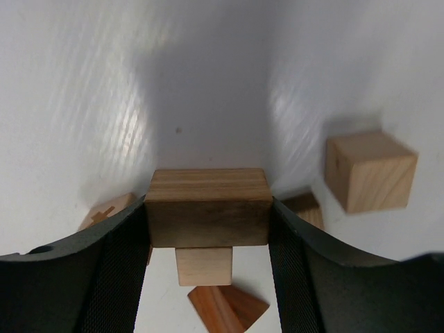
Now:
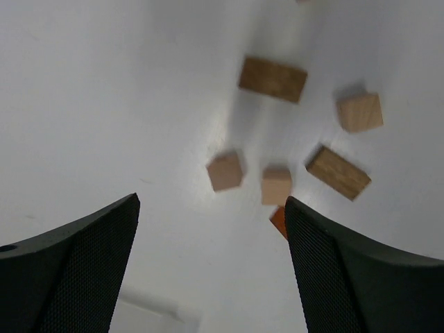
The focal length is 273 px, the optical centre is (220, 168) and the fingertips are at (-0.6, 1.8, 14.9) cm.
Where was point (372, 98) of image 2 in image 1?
[408, 160]
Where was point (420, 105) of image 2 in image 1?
out of view
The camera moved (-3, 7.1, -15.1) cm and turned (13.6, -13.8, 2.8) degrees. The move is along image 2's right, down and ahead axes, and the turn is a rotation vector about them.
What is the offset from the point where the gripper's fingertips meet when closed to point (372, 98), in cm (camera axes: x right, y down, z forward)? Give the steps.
In image 1: (408, 160)
Lens distortion: small
Without the rotation = (408, 160) rotated by (-13.6, 13.8, -2.8) degrees = (534, 218)
Shift in x = 534 - 372 = 162 px
Pixels from centre = 534 - 220 = 314 px
Depth = (focal length * move right - pixels from centre * move ahead) / shift = (273 * (-3) - 314 * (-15.1)) / 162 = (-819 - (-4741.4)) / 162 = 3922.4 / 162 = 24.2 cm
Right of the camera: about 13.6 cm
Down from the camera: about -6.3 cm
Offset = (right, down, depth) - fingertips = (13.6, -6.3, 24.2) - (-0.6, 1.8, 14.9) = (14.2, -8.1, 9.3) cm
Between the fingers? no
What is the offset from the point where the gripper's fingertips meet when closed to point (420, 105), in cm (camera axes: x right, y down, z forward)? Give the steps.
In image 1: out of view, so can't triangulate
Estimated depth: about 25.9 cm
Right of the camera: about 19.2 cm
Down from the camera: about -6.1 cm
Offset = (right, down, depth) - fingertips = (19.2, -6.1, 25.9) - (-0.6, 1.8, 14.9) = (19.8, -7.9, 11.0) cm
Between the fingers? no
